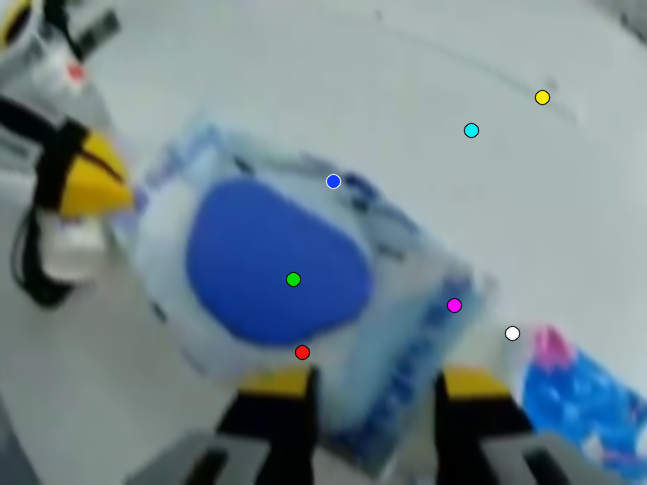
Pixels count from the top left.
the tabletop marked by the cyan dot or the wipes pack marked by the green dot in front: the wipes pack
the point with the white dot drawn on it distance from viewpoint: 13.0 centimetres
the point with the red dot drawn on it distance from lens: 13.1 centimetres
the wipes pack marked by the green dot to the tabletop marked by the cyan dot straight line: 15.8 centimetres
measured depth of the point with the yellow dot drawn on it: 19.5 centimetres
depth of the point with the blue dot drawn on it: 17.1 centimetres
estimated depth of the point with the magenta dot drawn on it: 12.0 centimetres
